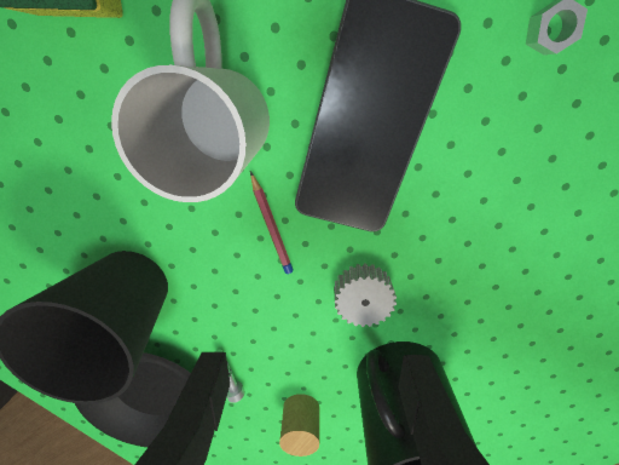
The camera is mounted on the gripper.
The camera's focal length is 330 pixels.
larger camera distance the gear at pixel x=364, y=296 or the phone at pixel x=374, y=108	The gear
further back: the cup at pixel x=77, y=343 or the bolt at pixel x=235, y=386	The bolt
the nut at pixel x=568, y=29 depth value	8.1in
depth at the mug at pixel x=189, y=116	9.3in
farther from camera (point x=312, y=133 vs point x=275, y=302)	Point x=275, y=302
